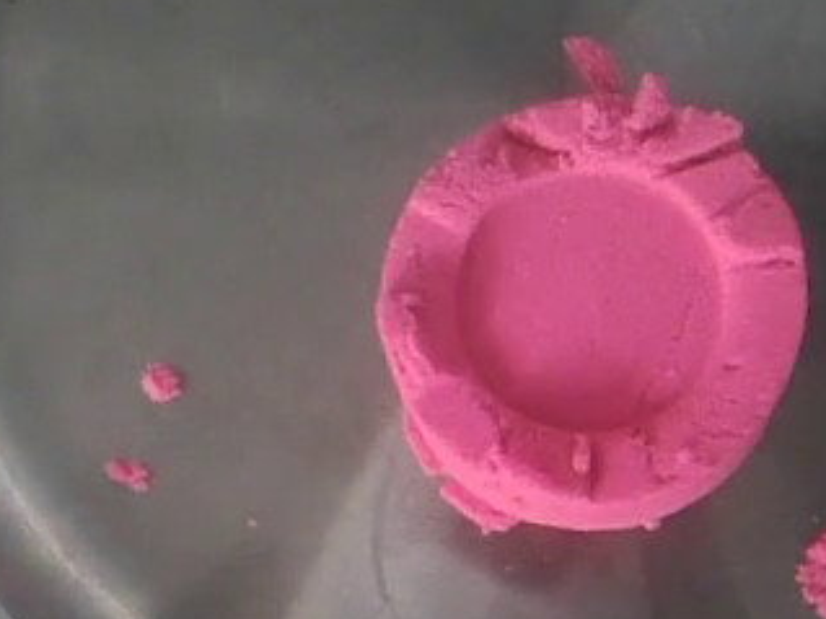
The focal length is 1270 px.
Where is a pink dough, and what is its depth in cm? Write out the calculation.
Location: (591, 309)
Endpoints: (449, 156), (737, 468)
Span in pixels = √((737 − 449)² + (468 − 156)²) = 425 px
Real span ≈ 6.2 cm
Depth = focal length × real span / span in pixels = 1270 × 6.2 / 425 = 18.5 cm
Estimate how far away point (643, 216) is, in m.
0.186
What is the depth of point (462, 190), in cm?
18.8
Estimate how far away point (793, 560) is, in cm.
20.2
